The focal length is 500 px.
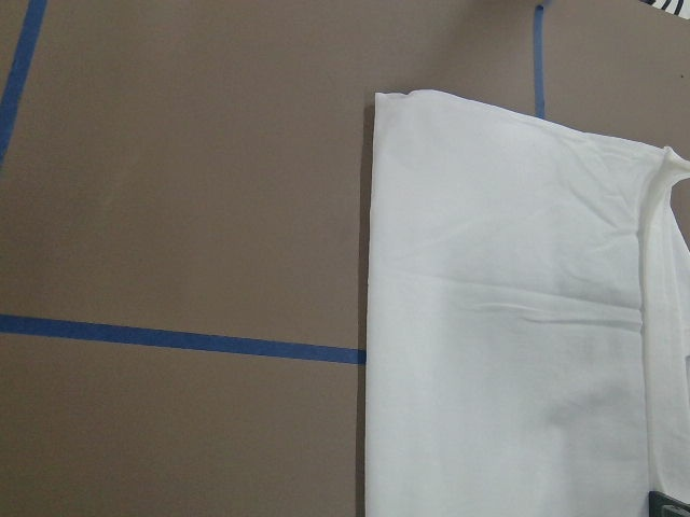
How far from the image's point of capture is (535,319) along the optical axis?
39.2 centimetres

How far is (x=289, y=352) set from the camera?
1.069 ft

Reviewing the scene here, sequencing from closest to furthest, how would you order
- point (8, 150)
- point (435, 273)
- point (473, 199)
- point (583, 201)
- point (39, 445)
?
1. point (39, 445)
2. point (8, 150)
3. point (435, 273)
4. point (473, 199)
5. point (583, 201)

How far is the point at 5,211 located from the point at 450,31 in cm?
36.6

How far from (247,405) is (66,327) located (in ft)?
0.375

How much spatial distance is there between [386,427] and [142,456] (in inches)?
5.90

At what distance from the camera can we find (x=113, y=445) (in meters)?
0.282

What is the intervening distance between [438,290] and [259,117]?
0.180 metres

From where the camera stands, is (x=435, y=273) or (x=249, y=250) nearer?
(x=249, y=250)

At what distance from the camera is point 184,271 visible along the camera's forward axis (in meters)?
0.317

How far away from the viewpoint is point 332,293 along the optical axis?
13.61 inches

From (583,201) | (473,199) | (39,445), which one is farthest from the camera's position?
(583,201)

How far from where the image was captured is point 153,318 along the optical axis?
0.305 m

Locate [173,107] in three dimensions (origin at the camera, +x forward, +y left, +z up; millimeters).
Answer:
(340, 117, 105)

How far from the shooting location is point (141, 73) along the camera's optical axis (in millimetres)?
339

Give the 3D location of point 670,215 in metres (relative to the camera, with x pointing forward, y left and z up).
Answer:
(0.465, -0.302, 0.042)

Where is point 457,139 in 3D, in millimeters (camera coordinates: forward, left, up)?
(405, -91, 99)

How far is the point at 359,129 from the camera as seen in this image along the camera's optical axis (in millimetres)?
384

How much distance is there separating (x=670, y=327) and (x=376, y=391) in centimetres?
28.0

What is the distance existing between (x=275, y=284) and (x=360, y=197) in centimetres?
9.3

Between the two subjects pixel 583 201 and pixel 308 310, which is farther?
pixel 583 201

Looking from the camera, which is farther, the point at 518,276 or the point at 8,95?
the point at 518,276

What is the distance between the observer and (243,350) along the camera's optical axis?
1.040 ft
